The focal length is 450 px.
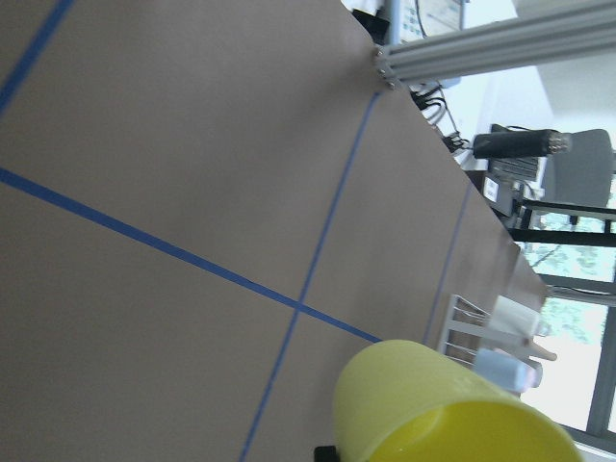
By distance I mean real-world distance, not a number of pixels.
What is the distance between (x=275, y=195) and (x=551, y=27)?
390mm

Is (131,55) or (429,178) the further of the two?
(429,178)

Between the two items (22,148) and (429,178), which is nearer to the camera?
(22,148)

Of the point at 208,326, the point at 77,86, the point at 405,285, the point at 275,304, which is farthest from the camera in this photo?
the point at 405,285

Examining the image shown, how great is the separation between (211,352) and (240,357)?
0.050 meters

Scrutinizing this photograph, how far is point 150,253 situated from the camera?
1.475ft

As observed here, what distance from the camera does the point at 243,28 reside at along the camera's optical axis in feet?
1.625

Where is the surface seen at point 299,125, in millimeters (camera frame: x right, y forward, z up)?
(-11, 582, 140)

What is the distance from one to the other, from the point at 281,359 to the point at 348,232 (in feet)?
0.704

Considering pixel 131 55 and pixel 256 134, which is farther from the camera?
pixel 256 134

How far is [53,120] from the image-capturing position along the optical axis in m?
0.362

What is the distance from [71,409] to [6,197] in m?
0.200

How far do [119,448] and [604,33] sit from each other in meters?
0.694

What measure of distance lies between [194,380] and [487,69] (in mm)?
549

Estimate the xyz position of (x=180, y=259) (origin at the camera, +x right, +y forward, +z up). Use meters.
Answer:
(-0.136, 0.477, -0.027)

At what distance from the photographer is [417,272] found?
2.929 feet

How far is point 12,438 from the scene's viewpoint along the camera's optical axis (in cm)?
37.0

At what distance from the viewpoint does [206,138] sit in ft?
1.573

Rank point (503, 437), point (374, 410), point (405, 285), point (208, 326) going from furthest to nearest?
point (405, 285)
point (208, 326)
point (503, 437)
point (374, 410)

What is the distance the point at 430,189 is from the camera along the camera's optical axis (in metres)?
0.886

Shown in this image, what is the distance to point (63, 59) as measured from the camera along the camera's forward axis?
1.181 feet

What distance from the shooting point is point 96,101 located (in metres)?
0.387

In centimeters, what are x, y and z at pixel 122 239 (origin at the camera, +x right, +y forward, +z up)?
(-17.6, 42.4, -0.5)
